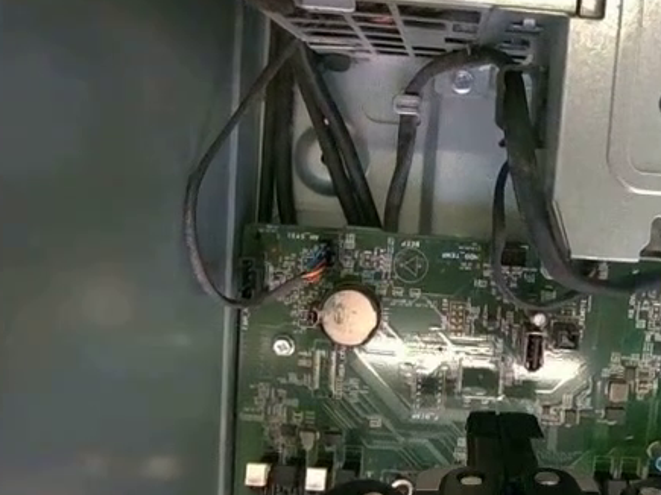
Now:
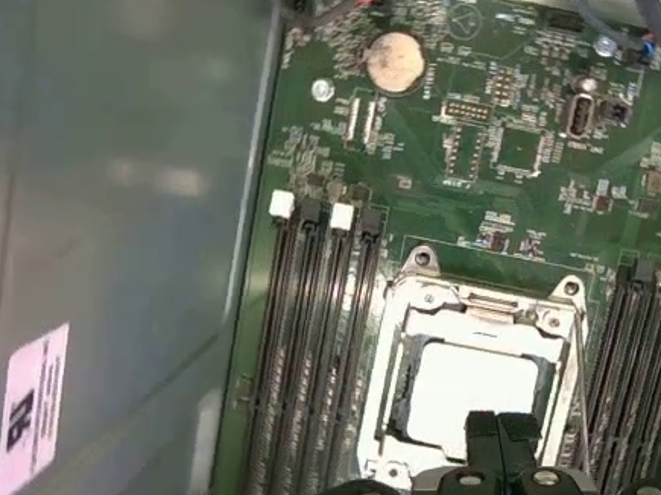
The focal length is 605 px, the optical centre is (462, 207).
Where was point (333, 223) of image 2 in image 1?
[308, 486]
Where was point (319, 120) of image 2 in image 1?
[285, 374]
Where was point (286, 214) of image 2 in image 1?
[262, 483]
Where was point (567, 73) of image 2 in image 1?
[518, 300]
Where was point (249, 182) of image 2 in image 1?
[224, 447]
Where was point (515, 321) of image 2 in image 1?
out of view
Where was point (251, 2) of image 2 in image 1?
[199, 307]
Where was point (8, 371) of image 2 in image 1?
out of view
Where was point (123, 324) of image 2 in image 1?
out of view
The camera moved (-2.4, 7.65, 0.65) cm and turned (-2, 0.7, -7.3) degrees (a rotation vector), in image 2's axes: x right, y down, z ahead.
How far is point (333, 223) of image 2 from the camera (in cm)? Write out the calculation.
Match in image 1: (308, 486)
Lens distortion: small
Without the rotation = (308, 486) rotated by (2, -0.7, 7.3) degrees = (270, 440)
Parallax in y = 440 - 223 = 217 px
Pixels from centre = 440 - 207 = 233 px
Depth = (focal length × move down - pixels from centre × move ahead) / parallax = (605 × 7.65 - 233 × 0.65) / 217 = (4628.25 - 151.45) / 217 = 4476.8 / 217 = 20.6 cm
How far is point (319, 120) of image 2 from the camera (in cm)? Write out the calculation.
Match in image 1: (285, 374)
Lens distortion: small
Without the rotation = (285, 374) rotated by (2, -0.7, 7.3) degrees = (260, 328)
Parallax in y = 328 - 120 = 208 px
Pixels from centre = 328 - 207 = 121 px
Depth = (focal length × move down - pixels from centre × move ahead) / parallax = (605 × 7.65 - 121 × 0.65) / 208 = (4628.25 - 78.65) / 208 = 4549.6 / 208 = 21.9 cm
